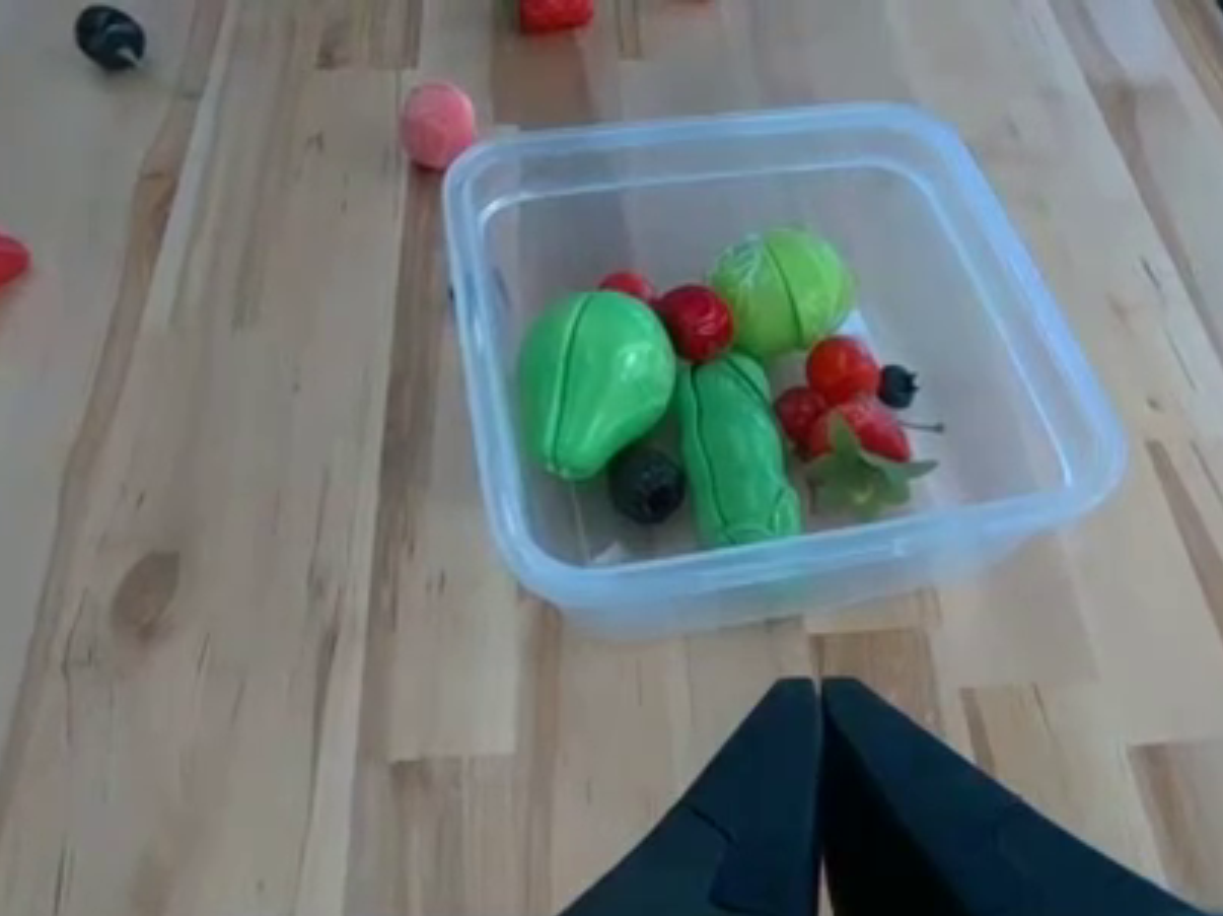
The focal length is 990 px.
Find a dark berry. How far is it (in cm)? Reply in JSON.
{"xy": [649, 482], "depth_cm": 31.4}
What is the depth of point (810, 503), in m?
0.328
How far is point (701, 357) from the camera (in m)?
0.330
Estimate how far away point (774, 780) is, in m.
0.079
